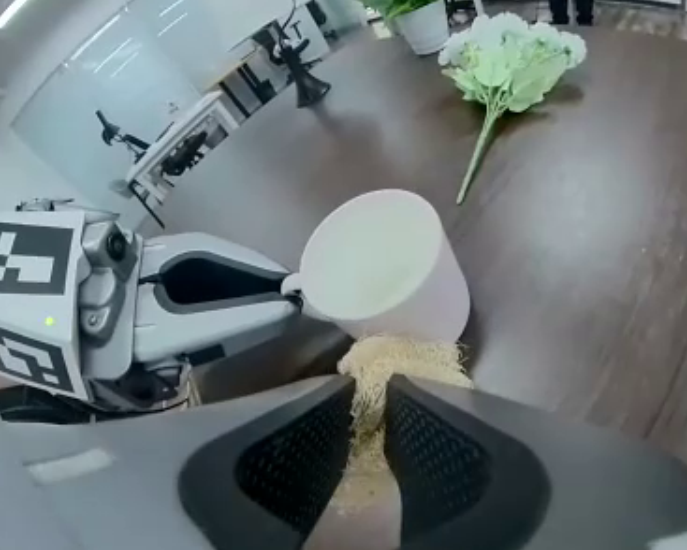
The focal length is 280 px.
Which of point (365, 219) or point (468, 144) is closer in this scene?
point (365, 219)

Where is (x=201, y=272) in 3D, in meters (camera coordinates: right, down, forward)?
(-0.099, -0.001, 0.190)

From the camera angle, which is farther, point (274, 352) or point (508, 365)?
point (274, 352)

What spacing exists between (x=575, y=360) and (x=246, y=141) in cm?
76.4

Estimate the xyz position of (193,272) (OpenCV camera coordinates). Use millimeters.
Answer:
(-104, 0, 188)

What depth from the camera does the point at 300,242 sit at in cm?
32.4

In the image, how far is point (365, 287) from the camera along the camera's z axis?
0.141 metres

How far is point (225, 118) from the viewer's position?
194.9 cm

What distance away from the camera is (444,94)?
343 mm

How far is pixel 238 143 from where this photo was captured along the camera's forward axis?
693 millimetres

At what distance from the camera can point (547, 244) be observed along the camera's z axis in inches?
6.94

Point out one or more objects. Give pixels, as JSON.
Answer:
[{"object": "white cup", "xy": [384, 264]}]

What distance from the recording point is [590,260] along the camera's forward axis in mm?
153

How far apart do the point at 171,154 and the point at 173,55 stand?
1.562m

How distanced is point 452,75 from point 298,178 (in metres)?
0.259

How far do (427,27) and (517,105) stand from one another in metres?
0.331

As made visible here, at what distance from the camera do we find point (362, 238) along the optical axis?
0.148 m

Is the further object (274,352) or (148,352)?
(274,352)
